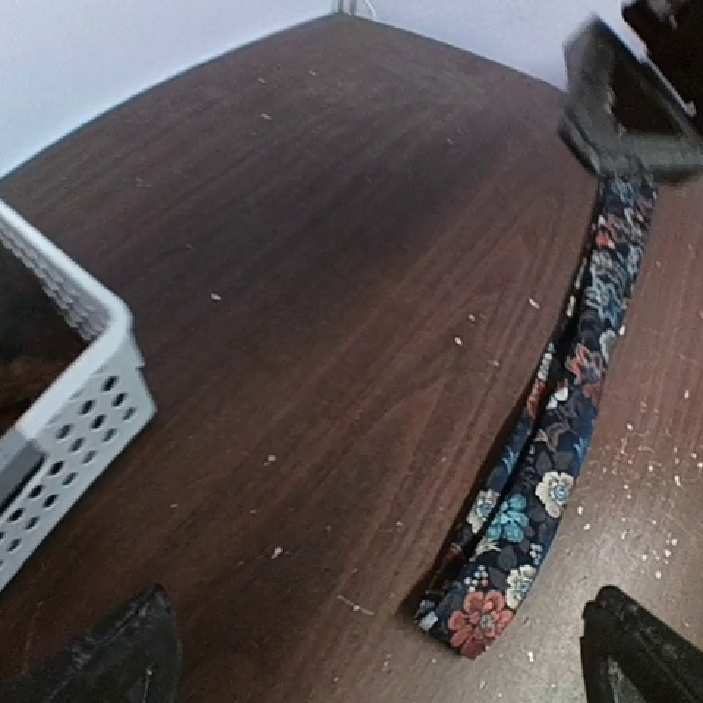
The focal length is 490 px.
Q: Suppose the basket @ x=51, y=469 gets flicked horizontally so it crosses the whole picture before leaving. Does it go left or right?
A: Right
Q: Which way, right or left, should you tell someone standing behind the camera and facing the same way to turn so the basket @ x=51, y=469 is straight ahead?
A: Left
